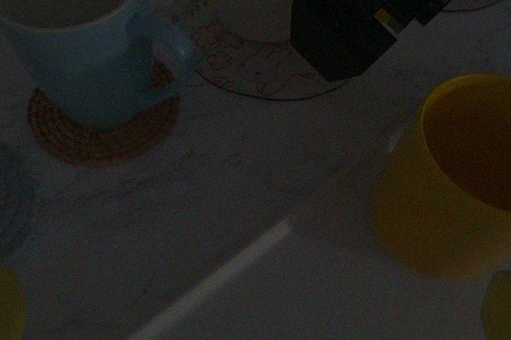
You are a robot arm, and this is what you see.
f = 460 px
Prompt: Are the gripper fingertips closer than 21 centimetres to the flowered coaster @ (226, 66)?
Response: No.

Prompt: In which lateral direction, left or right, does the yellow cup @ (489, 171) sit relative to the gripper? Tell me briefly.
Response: Horizontally, the yellow cup @ (489, 171) is offset from the gripper to the right.

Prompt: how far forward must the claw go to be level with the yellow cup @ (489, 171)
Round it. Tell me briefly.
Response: The approach depth from the fingertips to the yellow cup @ (489, 171) is about 16 centimetres.

